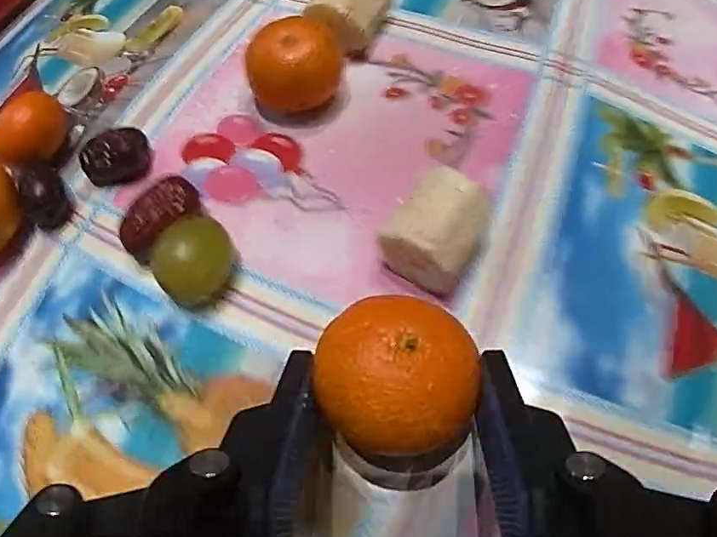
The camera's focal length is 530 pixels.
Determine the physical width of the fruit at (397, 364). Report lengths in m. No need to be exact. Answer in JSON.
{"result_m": 0.04}
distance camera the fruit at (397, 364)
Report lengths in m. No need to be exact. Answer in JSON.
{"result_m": 0.10}
